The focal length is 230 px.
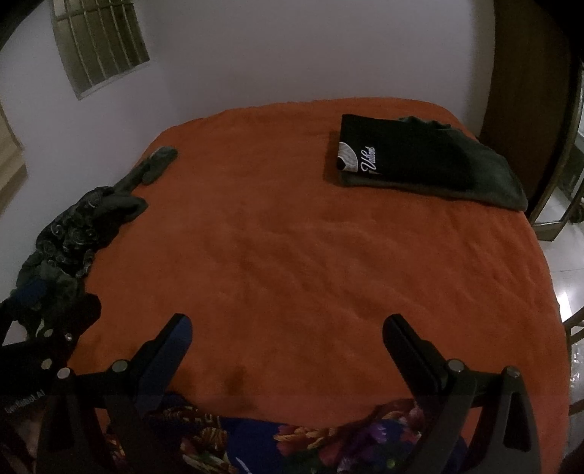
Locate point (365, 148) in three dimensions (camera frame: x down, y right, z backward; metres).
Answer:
(-0.225, 0.185, -0.537)

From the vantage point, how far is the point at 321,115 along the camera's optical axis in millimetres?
805

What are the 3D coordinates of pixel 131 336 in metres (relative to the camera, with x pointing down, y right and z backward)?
(0.200, -0.326, -0.359)

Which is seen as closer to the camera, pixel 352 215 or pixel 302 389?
pixel 302 389

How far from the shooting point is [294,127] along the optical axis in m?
0.765

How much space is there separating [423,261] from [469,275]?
0.105 metres

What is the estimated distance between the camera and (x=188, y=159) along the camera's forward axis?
75.2 centimetres

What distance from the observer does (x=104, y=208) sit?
1.642 feet

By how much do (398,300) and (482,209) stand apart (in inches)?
14.24

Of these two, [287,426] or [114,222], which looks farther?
[114,222]

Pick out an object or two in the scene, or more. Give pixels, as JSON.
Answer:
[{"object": "folded dark green garment", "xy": [494, 181]}]

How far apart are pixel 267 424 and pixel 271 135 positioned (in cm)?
79.5

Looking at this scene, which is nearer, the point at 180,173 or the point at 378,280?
the point at 378,280

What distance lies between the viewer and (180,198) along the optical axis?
0.606 meters

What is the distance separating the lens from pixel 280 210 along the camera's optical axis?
0.517 meters

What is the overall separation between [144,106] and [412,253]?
4.179 feet

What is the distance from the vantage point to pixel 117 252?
51.3cm

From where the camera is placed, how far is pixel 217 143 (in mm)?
782
